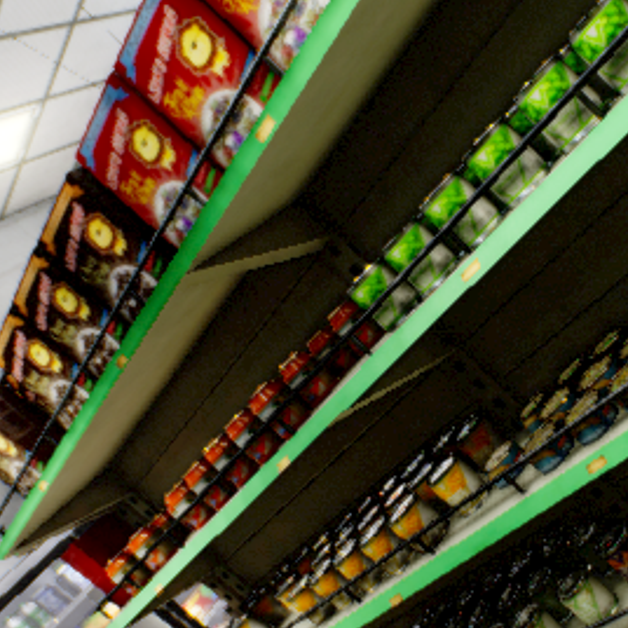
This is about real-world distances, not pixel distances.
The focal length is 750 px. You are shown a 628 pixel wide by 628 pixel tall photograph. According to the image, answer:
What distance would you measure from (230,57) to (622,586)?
2045 millimetres

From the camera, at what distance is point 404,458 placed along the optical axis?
10.0 ft

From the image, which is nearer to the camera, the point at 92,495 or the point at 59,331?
the point at 59,331

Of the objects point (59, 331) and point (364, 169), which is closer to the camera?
point (364, 169)

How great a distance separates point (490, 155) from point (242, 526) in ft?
8.64

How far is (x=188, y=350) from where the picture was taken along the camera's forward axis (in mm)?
3305

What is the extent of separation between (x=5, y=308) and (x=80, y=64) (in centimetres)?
252

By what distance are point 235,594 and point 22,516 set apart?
4.08 feet

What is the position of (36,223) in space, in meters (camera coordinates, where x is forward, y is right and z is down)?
(9.29, -2.90, -0.95)

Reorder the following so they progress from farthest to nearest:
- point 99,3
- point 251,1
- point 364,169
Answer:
1. point 99,3
2. point 364,169
3. point 251,1

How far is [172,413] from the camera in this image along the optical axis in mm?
3627

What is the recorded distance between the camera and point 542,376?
253cm

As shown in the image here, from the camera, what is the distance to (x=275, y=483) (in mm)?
3524

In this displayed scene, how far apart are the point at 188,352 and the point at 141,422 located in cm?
61

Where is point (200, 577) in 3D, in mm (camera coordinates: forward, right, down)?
(3945, -533, 1342)

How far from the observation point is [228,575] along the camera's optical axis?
4030 mm

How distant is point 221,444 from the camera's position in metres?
2.75

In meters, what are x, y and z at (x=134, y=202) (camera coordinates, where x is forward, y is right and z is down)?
(2.32, -0.47, -0.31)

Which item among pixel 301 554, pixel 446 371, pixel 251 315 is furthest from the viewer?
pixel 301 554

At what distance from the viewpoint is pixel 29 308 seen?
2.80 metres

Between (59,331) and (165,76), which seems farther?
(59,331)

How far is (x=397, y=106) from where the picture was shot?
2352mm

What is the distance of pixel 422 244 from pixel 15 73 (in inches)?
245
